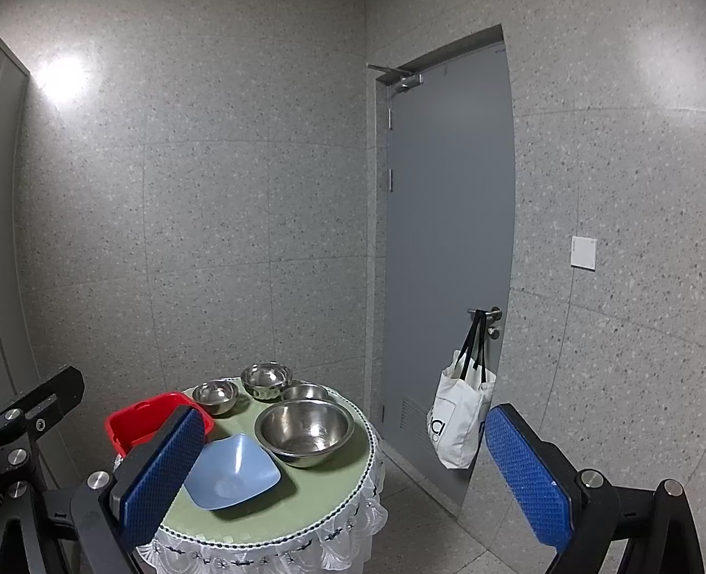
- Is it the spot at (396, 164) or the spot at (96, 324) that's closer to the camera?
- The spot at (96, 324) is closest.
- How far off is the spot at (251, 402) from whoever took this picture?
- Its depth is about 0.88 m.
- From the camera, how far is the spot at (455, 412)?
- The spot at (455, 412) sits about 1.36 m away.
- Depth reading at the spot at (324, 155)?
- It's about 1.74 m away.
